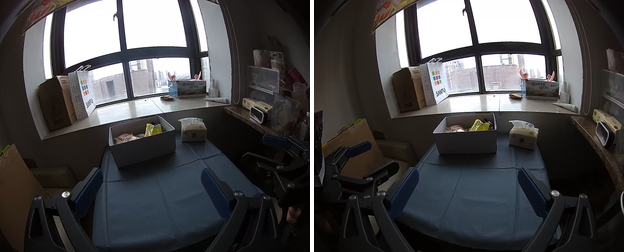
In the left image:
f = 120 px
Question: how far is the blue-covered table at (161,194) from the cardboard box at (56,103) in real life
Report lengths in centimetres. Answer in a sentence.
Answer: As the crow flies, the cardboard box at (56,103) to the blue-covered table at (161,194) is 89.5 centimetres.

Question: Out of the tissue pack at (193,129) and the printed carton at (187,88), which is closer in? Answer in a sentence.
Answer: Between the tissue pack at (193,129) and the printed carton at (187,88), the lens is nearest to the tissue pack.

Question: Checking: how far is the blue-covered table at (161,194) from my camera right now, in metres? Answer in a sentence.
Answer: The camera is separated from the blue-covered table at (161,194) by 0.371 metres.

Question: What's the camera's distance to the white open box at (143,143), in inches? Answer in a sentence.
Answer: Relative to the camera, the white open box at (143,143) sits at a depth of 19.6 inches.

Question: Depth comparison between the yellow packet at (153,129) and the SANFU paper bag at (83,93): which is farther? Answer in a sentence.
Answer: Of the two, the yellow packet at (153,129) and the SANFU paper bag at (83,93), the farther is the SANFU paper bag.

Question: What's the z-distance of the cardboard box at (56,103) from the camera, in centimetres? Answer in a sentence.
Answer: Relative to the camera, the cardboard box at (56,103) sits at a depth of 64.0 centimetres.

